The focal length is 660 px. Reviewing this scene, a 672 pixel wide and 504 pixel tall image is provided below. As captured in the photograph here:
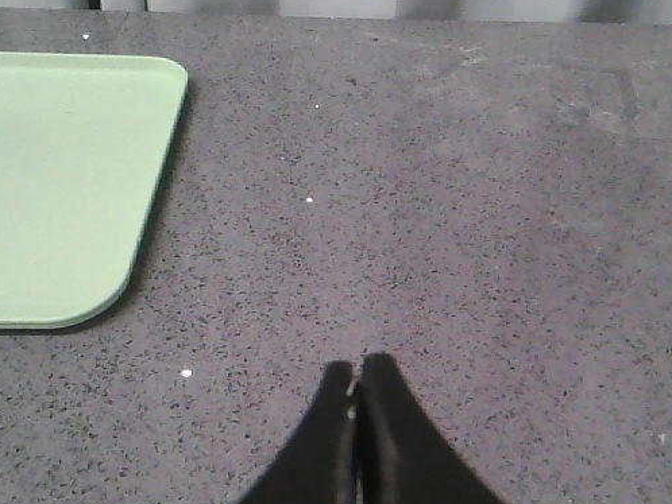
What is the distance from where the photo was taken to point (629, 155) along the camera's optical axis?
0.469 m

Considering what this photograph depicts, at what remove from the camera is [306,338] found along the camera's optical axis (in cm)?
35.2

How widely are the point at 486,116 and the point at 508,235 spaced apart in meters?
0.132

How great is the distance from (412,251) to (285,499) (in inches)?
13.01

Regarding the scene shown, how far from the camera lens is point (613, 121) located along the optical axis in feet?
1.633

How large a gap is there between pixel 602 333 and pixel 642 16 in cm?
40.7

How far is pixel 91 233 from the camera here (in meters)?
0.401

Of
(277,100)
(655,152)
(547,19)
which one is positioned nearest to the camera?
(655,152)

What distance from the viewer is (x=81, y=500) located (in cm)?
29.1

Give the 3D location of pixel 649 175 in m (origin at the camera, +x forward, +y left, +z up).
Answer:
(0.452, -0.216, 0.052)

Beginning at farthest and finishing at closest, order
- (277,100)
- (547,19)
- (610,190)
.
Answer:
1. (547,19)
2. (277,100)
3. (610,190)

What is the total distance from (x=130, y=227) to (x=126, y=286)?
0.150 ft

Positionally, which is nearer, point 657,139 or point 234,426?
point 234,426

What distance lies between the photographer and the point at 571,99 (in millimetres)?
520

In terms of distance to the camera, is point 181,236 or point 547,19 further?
point 547,19

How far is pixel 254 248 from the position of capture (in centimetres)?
39.8

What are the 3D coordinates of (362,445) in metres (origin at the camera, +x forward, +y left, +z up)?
(0.090, -0.004, -0.026)

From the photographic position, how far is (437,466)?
7.9 centimetres

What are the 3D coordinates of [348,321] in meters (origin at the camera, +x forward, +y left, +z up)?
(0.360, -0.007, -0.038)

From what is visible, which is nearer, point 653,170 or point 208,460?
point 208,460

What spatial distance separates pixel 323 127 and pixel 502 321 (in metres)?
0.208

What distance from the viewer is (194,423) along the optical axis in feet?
1.039

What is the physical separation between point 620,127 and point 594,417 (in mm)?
260
